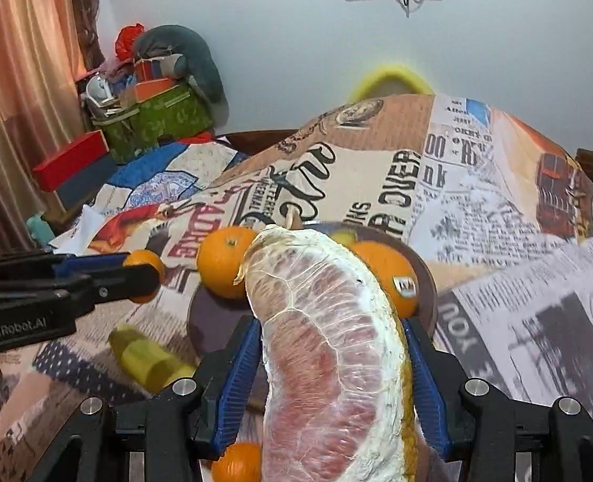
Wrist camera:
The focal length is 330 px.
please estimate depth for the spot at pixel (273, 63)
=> Around 139.6 cm.
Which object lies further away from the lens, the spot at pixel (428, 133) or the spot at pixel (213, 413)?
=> The spot at pixel (428, 133).
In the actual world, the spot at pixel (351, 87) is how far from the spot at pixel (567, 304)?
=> Around 135.8 cm.
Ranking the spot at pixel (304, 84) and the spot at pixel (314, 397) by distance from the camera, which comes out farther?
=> The spot at pixel (304, 84).
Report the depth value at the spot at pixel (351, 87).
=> Around 133.7 cm.
